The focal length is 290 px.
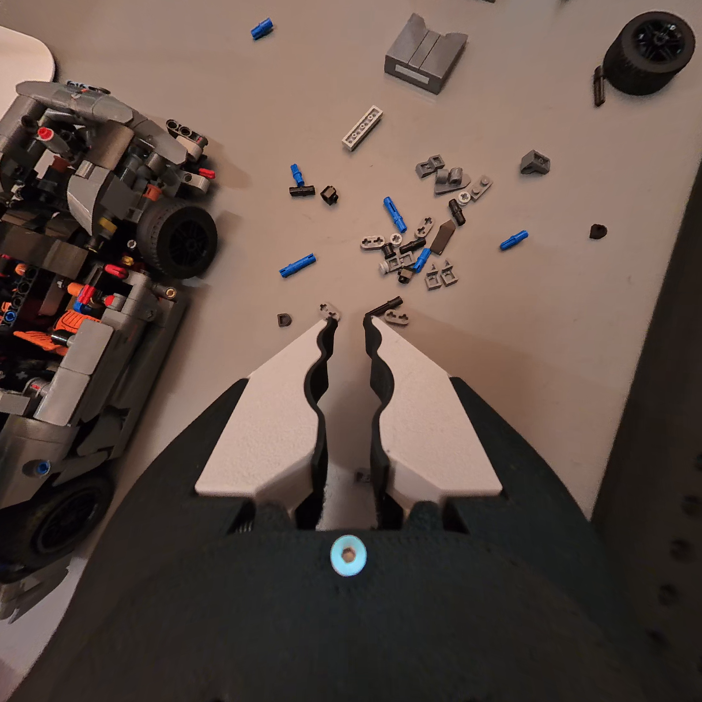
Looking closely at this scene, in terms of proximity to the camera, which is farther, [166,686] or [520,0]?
[520,0]

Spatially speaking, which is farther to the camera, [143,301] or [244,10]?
[244,10]

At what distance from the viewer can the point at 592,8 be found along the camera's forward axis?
7.71 inches

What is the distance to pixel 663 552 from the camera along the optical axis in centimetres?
14.1

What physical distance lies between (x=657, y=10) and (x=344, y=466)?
35.6 centimetres

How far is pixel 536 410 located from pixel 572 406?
0.80 inches

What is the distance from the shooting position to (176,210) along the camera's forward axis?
0.150 metres

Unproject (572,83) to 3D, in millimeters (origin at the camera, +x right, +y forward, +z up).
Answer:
(144, 191, 174)

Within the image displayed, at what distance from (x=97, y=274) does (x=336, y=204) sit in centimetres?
13.8

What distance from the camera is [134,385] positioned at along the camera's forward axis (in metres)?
0.163

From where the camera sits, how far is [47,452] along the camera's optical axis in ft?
0.431

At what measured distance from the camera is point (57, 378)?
13.1cm

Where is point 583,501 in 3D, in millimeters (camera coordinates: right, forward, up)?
(128, 163, -83)

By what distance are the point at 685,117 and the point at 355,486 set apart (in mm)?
306

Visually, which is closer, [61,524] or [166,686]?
[166,686]

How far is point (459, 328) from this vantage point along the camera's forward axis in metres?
0.177

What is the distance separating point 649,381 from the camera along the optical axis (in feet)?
0.531

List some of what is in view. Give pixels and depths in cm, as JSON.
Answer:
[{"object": "table", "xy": [532, 342], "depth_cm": 17.4}, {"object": "part-built grey car", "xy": [76, 265], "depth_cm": 14.6}]
